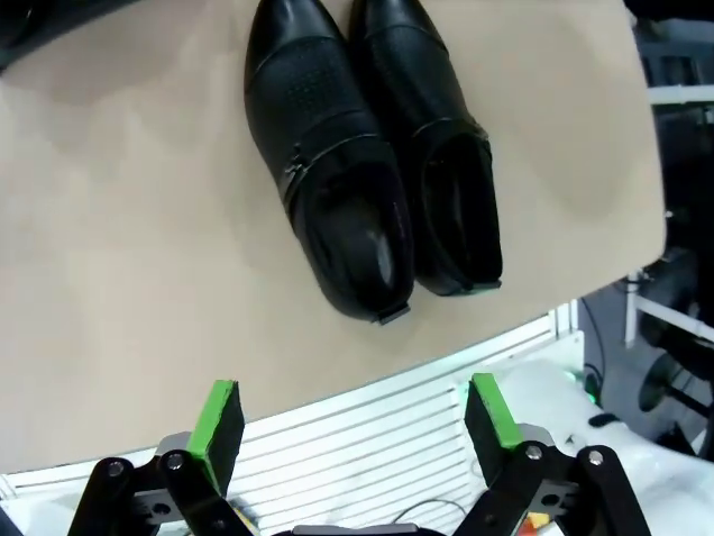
farther one between the point at (71, 125) and the point at (575, 451) ... point at (575, 451)
camera-to-point at (414, 370) distance (centimeters) ... 54.7
estimated 3D distance, the point at (130, 75) to the point at (414, 370) (centimeters) ... 48.5
viewer distance to the point at (435, 378) (centimeters) ... 55.6
measured depth of the point at (342, 92) (centimeters) ... 25.5
